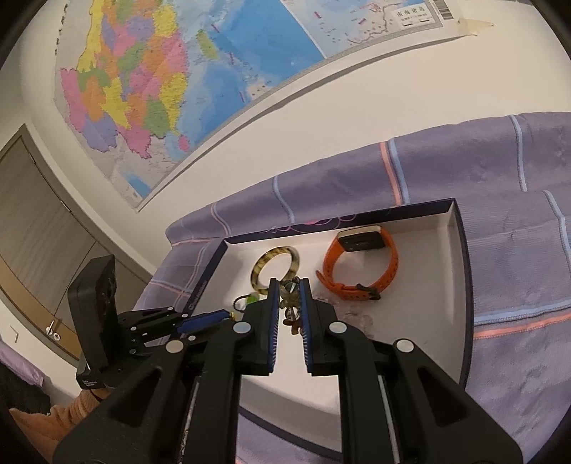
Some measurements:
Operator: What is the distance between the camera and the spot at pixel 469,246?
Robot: Approx. 13.0 cm.
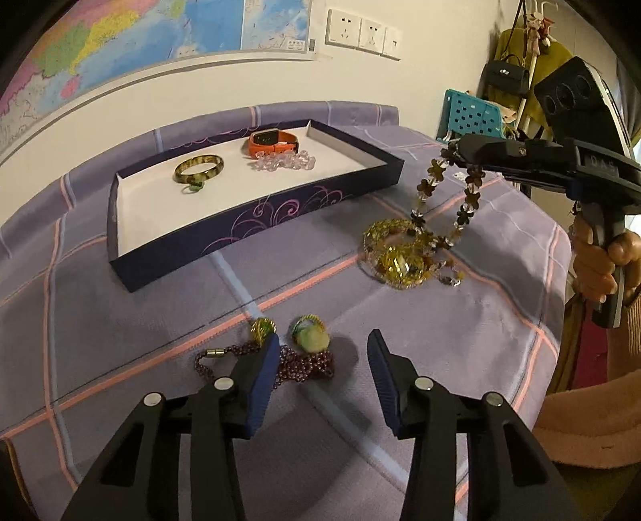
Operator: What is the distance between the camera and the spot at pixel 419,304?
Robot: Approx. 15.8 cm.
